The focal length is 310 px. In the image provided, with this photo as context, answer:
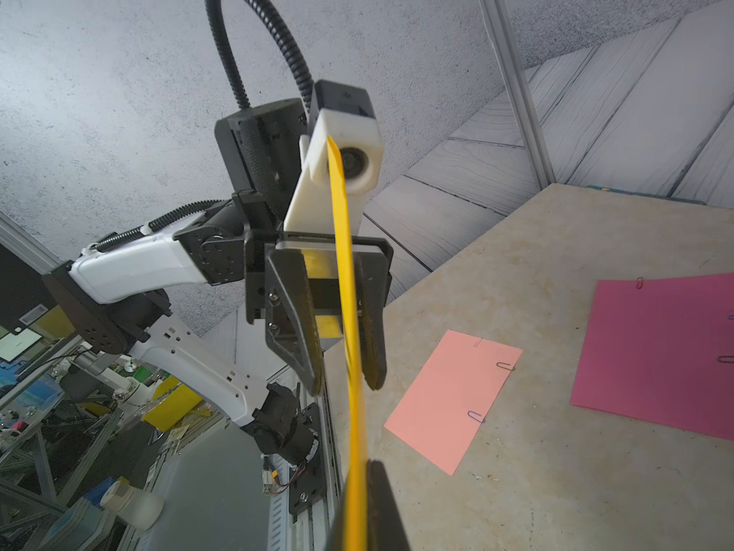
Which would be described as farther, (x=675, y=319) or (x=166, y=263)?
(x=675, y=319)

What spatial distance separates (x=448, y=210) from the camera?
0.738 metres

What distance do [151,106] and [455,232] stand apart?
25.68 inches

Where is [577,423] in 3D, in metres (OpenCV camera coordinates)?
(0.246, 0.161, 0.350)

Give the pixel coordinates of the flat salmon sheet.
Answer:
[452, 405]

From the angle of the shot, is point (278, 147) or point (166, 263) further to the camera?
point (166, 263)

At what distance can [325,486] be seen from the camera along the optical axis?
0.474 meters

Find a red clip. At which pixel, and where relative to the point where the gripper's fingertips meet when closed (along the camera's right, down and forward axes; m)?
(639, 282), offset (0.384, -0.046, 0.340)

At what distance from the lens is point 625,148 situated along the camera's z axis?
22.03 inches

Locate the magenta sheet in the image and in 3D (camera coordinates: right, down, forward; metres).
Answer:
(662, 358), at (0.342, 0.090, 0.350)

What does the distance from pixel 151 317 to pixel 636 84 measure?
79.0cm

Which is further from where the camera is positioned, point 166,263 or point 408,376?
point 408,376

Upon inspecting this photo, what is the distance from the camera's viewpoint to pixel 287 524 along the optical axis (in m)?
0.464

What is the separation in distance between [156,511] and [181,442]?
0.640ft

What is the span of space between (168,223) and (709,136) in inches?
28.07

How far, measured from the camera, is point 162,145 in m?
0.586

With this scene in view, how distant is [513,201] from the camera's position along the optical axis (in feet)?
2.492

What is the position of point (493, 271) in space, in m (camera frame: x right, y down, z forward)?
(0.255, -0.005, 0.618)

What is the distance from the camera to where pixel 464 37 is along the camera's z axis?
25.10 inches

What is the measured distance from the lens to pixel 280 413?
1.603 feet
